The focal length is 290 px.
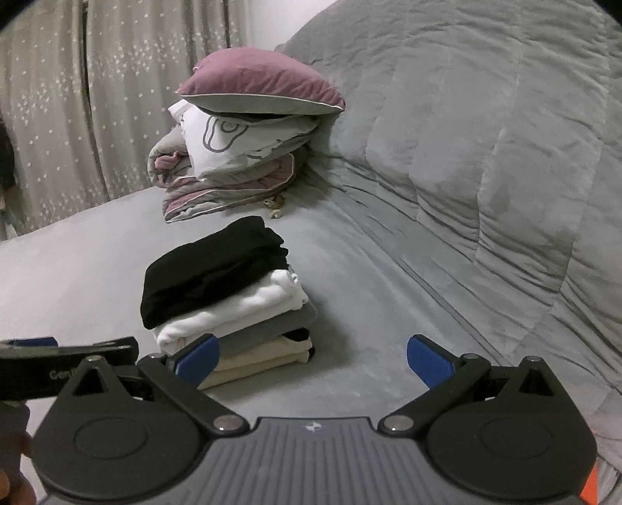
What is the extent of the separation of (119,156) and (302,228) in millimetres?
2210

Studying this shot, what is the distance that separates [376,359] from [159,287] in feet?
0.929

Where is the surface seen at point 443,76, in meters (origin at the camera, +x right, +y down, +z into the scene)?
(0.217, -0.320, 0.364)

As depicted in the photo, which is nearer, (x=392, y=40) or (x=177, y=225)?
(x=392, y=40)

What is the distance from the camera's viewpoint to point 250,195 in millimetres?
886

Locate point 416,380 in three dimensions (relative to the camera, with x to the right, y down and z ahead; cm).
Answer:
(12.7, 13.5, 31.8)

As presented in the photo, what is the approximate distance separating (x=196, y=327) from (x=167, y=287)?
5.7 cm

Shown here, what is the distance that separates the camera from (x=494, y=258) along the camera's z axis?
0.337 meters

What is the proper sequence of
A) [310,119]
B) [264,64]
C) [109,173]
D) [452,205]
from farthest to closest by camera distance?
[109,173] > [310,119] > [264,64] > [452,205]

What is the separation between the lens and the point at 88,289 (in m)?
0.563

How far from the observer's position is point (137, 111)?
1813mm

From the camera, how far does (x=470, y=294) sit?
0.378m

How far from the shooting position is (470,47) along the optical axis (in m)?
0.300

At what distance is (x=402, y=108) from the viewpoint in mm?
460

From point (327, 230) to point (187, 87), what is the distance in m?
0.482

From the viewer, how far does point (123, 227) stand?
875 mm

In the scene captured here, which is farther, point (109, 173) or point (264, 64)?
point (109, 173)

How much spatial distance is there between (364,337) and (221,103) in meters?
0.623

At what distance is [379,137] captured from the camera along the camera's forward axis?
0.525 m

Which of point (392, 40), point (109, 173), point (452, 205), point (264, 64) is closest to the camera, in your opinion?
point (452, 205)

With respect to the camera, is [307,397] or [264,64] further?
[264,64]

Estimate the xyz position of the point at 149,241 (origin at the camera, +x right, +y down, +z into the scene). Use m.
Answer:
(-0.471, -0.080, 0.745)

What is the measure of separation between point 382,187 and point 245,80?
1.357 ft
